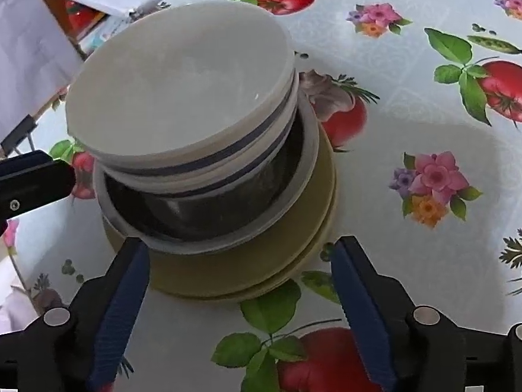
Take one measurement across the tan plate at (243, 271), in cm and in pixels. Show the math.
Real span ≈ 10.7 cm
Opposite edges: (175, 295), (336, 181)
Span in the image = √((336 − 175)² + (295 − 181)²) = 197 px
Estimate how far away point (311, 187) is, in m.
0.198
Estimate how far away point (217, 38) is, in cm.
17.3
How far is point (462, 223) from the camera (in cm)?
18.9
